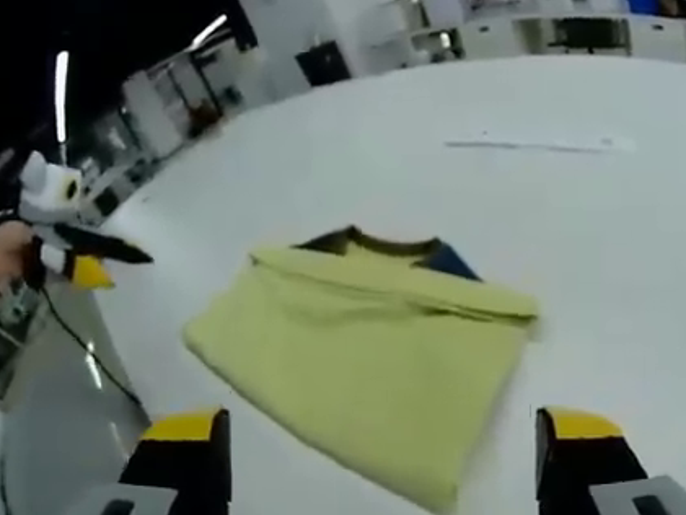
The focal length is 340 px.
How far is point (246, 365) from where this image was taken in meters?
0.334

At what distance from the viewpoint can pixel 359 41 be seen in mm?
2581

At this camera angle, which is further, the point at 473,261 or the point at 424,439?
the point at 473,261

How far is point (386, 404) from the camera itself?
24.3 centimetres

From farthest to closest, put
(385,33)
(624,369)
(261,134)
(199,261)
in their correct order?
1. (385,33)
2. (261,134)
3. (199,261)
4. (624,369)

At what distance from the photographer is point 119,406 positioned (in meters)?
0.370

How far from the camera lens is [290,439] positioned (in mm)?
254

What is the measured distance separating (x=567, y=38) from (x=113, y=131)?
6797 millimetres

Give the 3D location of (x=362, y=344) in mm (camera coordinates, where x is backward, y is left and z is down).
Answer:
(-295, -16, 76)

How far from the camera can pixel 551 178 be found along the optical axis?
35.6cm

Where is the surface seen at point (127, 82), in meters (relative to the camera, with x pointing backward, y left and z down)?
(-4.915, 4.091, -3.208)

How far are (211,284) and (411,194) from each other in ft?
1.043

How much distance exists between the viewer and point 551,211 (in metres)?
0.318

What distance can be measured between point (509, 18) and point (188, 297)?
2349mm

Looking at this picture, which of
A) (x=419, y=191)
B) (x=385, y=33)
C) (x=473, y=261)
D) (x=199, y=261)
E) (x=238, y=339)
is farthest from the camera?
(x=385, y=33)

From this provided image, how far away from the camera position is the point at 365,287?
334mm

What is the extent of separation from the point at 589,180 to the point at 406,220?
232mm

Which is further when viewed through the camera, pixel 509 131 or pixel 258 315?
pixel 509 131

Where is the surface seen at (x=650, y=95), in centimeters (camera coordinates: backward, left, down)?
(-40.5, -57.3, -32.0)

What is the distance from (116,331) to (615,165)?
0.831 metres

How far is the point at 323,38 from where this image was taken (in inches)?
101.51

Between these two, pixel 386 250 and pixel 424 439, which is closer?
pixel 424 439
